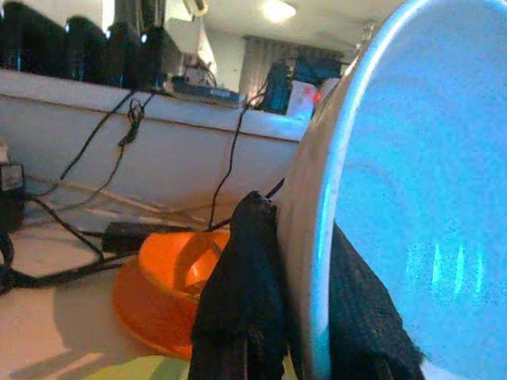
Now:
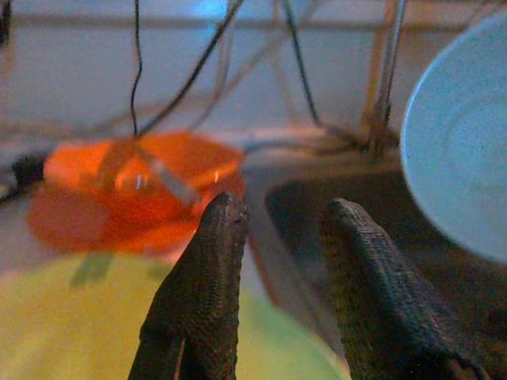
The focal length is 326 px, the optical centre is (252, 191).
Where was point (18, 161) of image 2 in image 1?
[108, 228]
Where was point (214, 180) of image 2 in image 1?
hidden
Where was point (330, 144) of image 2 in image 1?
hidden
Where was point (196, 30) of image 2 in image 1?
[284, 148]
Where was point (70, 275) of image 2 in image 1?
[146, 375]
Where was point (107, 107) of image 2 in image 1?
[193, 196]
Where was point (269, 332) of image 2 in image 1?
out of view
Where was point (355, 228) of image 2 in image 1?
on the gripper
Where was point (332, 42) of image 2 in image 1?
hidden
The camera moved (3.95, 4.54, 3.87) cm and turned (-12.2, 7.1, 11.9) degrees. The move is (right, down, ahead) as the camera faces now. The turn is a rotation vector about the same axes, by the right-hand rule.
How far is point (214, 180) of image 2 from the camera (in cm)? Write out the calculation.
Same point in image 1: hidden, so can't triangulate
Depth ≈ 29.6 cm
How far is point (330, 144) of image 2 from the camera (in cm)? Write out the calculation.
Same point in image 1: hidden, so can't triangulate
Depth ≈ 54.7 cm
